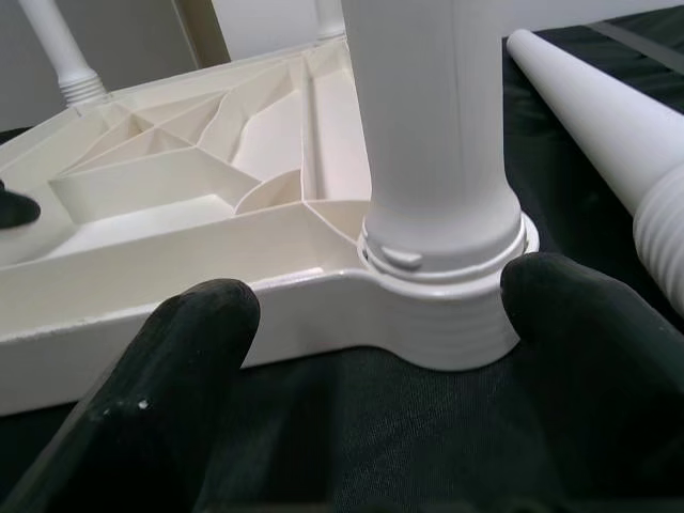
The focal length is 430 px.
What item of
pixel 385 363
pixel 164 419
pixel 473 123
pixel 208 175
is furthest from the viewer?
pixel 208 175

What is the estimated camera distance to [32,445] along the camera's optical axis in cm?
13.1

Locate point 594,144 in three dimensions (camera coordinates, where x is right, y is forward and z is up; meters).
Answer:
(0.107, 0.182, 0.045)

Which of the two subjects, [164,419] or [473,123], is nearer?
[164,419]

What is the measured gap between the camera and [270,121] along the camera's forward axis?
1.223ft

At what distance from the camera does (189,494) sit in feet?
0.215

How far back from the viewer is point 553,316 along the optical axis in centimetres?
8.0

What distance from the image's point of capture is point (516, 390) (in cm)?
11.9

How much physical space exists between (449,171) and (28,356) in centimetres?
13.4

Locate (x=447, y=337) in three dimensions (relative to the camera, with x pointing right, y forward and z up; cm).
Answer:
(2.9, 11.9, -2.4)

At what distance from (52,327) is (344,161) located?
174mm

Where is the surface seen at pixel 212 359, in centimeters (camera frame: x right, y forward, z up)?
(-2.3, 7.3, -1.9)

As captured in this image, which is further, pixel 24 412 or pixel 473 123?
pixel 24 412

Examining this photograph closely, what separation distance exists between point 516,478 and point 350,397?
0.159ft

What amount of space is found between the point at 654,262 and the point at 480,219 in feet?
0.180

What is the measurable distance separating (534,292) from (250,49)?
55.2 centimetres

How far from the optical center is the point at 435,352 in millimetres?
124

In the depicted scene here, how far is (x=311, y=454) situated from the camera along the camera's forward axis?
0.380 feet

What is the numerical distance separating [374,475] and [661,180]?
0.397 feet

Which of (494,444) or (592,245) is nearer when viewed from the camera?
(494,444)

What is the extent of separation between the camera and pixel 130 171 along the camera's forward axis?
0.263 metres

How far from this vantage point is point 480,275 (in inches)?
4.36

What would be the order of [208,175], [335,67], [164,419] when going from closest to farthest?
[164,419] < [208,175] < [335,67]
